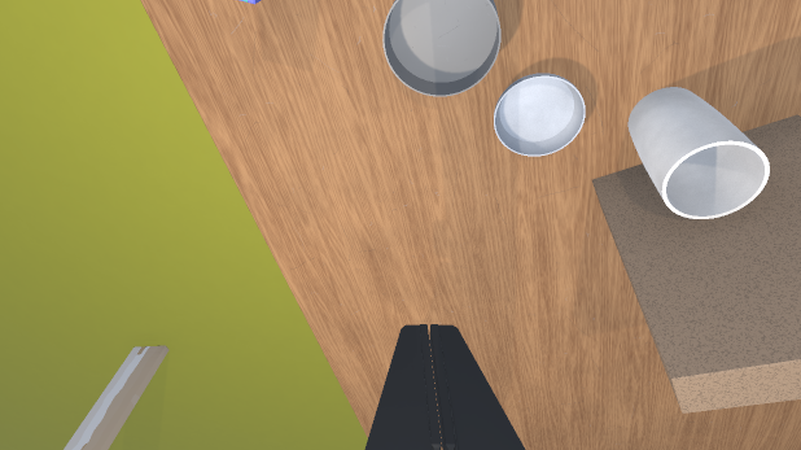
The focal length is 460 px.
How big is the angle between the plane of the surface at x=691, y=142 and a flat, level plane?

approx. 90°

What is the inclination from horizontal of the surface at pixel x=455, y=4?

approx. 0°

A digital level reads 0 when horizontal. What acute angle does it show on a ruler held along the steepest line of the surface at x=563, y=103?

approx. 0°

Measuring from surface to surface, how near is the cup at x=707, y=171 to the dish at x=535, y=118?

approx. 0.037 metres

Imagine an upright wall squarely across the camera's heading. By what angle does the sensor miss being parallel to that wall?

approx. 50°

